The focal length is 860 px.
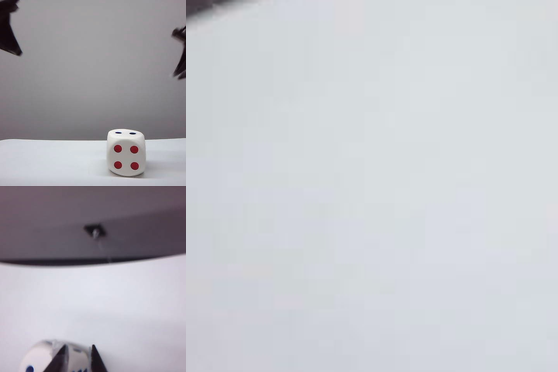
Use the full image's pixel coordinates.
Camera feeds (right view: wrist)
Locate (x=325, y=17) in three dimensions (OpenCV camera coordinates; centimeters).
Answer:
(-2.4, -8.4, 43.2)

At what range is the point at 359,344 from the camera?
363 mm

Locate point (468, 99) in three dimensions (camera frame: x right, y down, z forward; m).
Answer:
(0.045, -0.040, 0.401)

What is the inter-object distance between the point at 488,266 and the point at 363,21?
14.2 cm

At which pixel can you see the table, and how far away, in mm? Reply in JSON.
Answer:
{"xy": [323, 236], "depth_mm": 385}

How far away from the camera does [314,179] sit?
1.300 feet

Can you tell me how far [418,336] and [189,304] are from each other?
98 millimetres

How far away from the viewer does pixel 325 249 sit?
1.254 feet

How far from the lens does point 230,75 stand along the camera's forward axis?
42.6 centimetres

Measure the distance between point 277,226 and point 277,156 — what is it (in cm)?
3.4

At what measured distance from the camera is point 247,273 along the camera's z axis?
38.3 cm

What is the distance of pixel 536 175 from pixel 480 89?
5.1cm

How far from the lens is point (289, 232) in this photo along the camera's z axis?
38.8 cm

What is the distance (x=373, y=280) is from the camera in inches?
14.69

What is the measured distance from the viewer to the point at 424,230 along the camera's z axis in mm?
378
